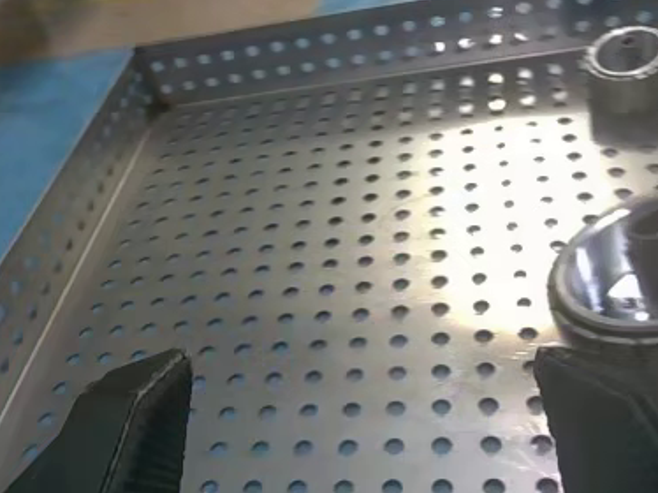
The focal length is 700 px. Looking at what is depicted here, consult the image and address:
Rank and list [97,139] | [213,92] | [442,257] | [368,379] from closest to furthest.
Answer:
[368,379]
[442,257]
[97,139]
[213,92]

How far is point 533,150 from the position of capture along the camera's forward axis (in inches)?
12.48

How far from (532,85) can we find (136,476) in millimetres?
326

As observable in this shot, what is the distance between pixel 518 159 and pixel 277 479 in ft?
0.593

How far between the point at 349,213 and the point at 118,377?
0.748 feet

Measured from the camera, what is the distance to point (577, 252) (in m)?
0.160

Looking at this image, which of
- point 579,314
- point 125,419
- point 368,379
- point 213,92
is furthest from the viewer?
point 213,92

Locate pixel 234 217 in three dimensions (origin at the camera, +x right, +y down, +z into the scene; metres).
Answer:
(-0.044, -0.013, 0.326)

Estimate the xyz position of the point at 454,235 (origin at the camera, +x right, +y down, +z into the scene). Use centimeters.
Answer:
(5.0, -0.4, 28.3)

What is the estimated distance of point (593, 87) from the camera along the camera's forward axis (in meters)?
0.328

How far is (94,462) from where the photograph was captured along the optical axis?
0.221 ft

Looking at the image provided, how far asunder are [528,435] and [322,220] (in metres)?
0.138

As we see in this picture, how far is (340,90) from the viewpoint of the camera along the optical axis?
39.8 centimetres

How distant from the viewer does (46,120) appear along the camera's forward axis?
0.456 metres

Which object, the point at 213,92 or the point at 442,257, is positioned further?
the point at 213,92

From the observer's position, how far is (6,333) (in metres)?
0.268

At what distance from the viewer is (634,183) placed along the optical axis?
28.4cm

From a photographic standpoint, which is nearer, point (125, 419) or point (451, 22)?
point (125, 419)

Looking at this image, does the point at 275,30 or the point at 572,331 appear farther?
the point at 275,30

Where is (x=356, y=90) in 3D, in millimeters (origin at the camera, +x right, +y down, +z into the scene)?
(14, -86, 396)

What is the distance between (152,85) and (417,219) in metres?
0.210

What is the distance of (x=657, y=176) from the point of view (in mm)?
284

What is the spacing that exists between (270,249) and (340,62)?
0.476 ft
